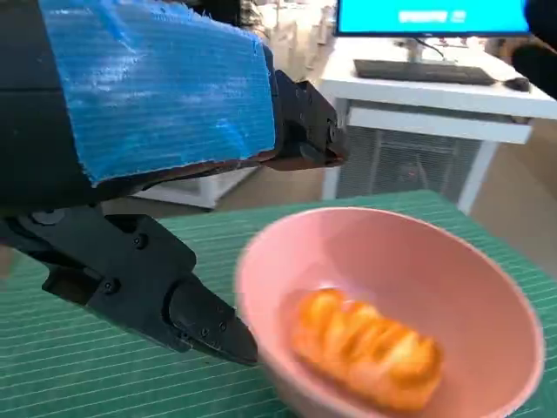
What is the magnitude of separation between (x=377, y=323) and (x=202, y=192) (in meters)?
1.239

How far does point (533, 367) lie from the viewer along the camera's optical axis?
0.190 meters

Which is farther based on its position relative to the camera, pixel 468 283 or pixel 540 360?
pixel 468 283

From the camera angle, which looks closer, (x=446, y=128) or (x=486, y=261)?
(x=486, y=261)

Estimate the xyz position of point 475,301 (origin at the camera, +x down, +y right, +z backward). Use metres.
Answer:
(0.070, 0.153, -0.261)

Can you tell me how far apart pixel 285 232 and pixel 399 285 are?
0.123 m

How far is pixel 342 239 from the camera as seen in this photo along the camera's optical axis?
1.053ft

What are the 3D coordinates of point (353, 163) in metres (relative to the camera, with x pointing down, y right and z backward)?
(-0.156, 0.249, -1.115)

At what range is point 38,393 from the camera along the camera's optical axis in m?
0.252

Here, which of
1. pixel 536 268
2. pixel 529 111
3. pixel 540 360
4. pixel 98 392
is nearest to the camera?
pixel 540 360

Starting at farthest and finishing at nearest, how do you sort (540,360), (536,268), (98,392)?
(536,268), (98,392), (540,360)

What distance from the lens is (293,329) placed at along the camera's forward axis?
0.877 feet

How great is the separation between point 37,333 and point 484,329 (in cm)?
36.5

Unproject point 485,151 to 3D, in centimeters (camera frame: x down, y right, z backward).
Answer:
(-19.9, 69.7, -113.6)

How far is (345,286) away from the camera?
32.3cm

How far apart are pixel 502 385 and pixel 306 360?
125mm

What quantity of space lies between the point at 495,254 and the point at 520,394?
0.941ft

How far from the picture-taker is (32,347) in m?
0.284

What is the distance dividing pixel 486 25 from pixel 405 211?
836mm

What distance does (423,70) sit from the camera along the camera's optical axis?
98.7cm

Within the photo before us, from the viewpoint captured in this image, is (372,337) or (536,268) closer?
(372,337)

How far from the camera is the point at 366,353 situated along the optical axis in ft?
0.772

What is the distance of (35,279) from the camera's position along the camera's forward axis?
349 millimetres
